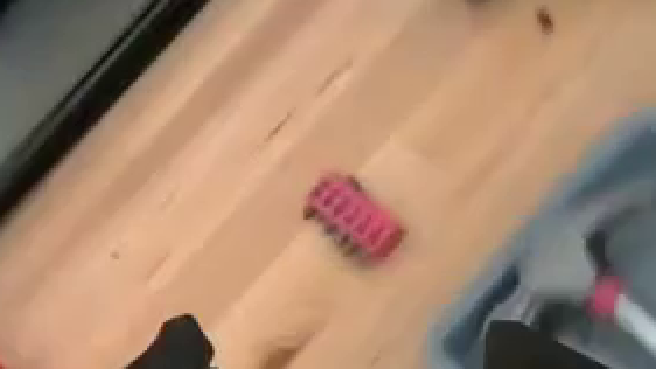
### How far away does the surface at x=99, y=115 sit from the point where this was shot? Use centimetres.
Depth: 46.5 cm.

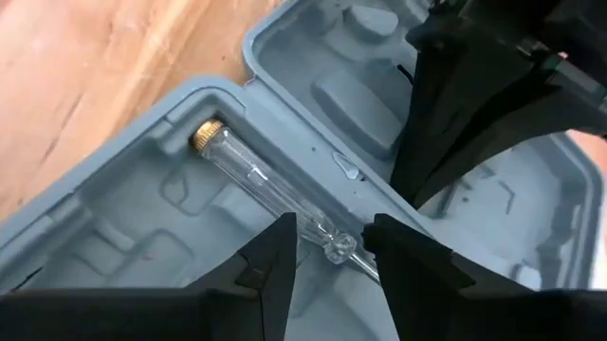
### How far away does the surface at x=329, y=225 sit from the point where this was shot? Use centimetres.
Depth: 12.0 cm.

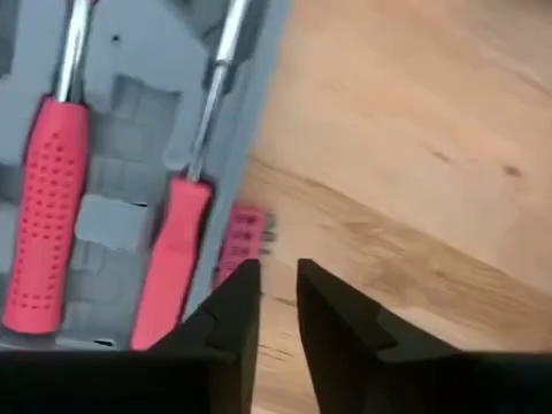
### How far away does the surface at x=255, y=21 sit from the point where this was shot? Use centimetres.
Depth: 14.4 cm.

